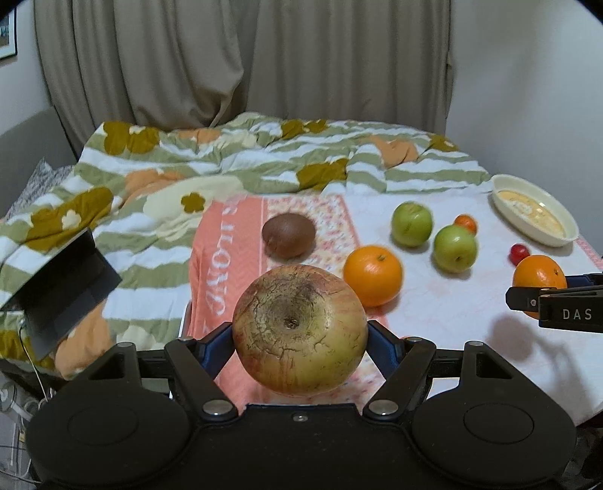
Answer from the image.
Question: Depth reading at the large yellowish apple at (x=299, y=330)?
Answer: 0.120 m.

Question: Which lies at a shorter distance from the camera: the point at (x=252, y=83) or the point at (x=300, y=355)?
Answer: The point at (x=300, y=355).

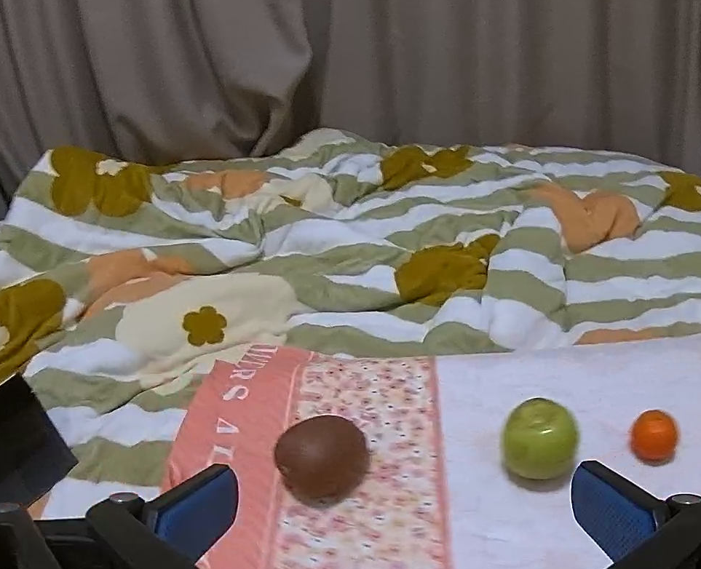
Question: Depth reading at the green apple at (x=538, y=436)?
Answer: 0.310 m.

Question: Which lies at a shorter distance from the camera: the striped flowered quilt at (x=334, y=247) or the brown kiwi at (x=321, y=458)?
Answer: The brown kiwi.

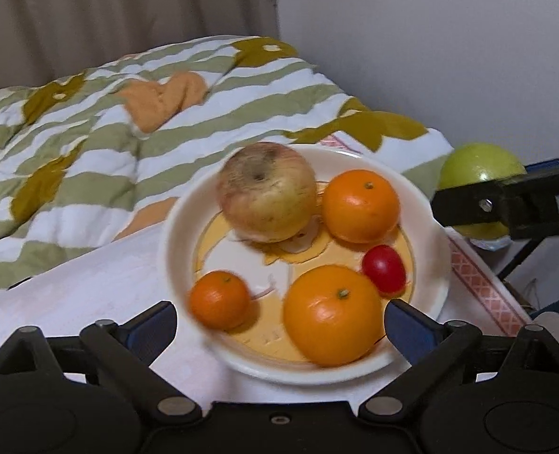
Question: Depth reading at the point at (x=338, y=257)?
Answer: 0.255 m.

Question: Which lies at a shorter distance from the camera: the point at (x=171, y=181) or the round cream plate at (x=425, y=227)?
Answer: The round cream plate at (x=425, y=227).

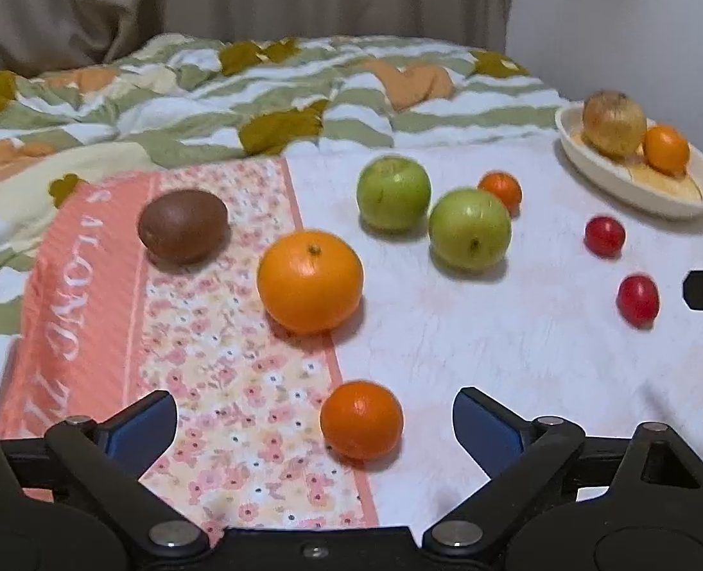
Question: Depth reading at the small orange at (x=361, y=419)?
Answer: 0.199 m.

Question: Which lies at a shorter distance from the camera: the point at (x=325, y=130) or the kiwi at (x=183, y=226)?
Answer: The kiwi at (x=183, y=226).

